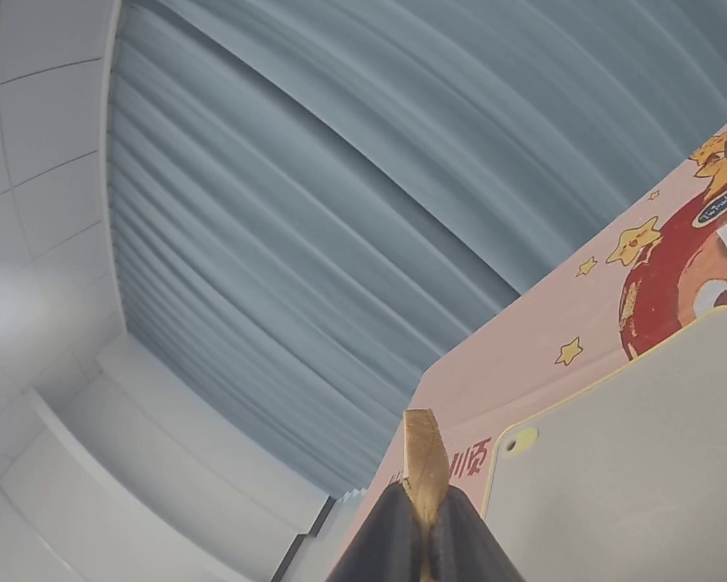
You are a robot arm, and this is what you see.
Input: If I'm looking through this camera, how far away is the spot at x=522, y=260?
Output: 97.0 cm
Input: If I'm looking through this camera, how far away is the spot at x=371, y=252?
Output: 124.5 cm
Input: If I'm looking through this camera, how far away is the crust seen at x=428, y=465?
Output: 8.9 cm
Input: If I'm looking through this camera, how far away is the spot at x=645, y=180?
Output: 68.1 cm
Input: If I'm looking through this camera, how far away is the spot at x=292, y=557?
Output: 281.4 cm
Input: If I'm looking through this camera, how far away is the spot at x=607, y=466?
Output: 16.4 cm
